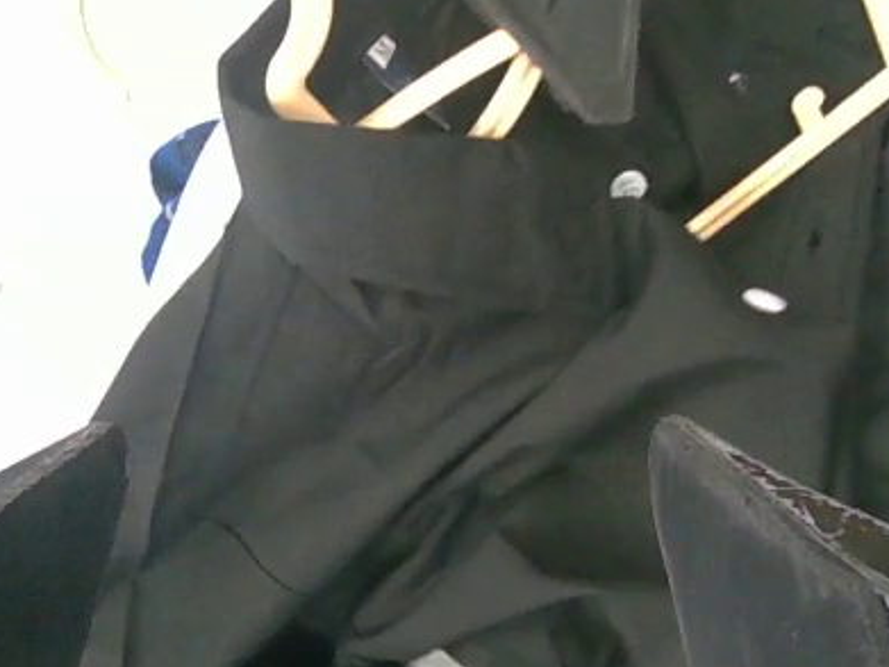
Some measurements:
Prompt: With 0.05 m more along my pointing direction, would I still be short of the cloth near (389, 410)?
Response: Yes

